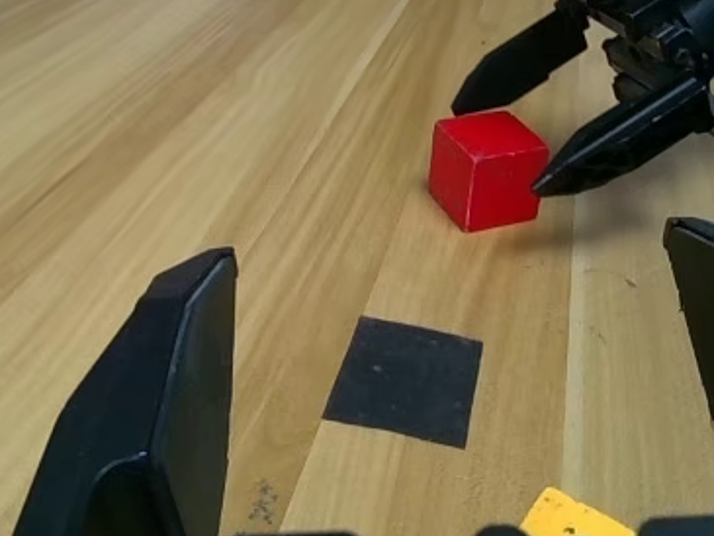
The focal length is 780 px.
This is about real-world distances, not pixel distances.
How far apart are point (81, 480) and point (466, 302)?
25.7 cm

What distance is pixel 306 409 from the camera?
10.55 inches

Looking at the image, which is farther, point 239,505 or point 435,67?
point 435,67

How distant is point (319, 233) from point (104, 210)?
100 millimetres

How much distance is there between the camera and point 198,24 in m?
0.542

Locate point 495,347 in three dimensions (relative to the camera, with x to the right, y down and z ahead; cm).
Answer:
(5.4, 3.0, 30.1)

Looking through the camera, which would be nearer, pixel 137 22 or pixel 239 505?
pixel 239 505

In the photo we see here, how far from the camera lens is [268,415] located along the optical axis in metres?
0.265

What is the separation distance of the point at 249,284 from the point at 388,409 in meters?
0.086

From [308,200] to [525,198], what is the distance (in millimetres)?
103

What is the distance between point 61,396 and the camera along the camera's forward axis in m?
0.265

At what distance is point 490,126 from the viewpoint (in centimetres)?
36.6

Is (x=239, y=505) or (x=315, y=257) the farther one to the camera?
(x=315, y=257)

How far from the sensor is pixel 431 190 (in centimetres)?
38.6

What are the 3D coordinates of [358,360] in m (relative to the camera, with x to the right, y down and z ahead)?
(0.001, 0.034, 0.289)

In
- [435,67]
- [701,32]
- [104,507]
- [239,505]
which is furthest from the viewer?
[435,67]

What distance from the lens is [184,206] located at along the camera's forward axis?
1.185ft

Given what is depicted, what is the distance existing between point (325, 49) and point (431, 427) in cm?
33.0

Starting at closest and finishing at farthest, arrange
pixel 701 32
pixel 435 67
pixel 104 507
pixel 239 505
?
pixel 104 507 → pixel 239 505 → pixel 701 32 → pixel 435 67

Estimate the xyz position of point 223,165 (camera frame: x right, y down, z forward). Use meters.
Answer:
(-0.068, -0.053, 0.395)

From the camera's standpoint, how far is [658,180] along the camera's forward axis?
409 millimetres

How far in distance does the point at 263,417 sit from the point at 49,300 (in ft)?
0.341

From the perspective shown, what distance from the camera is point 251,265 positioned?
0.330 meters
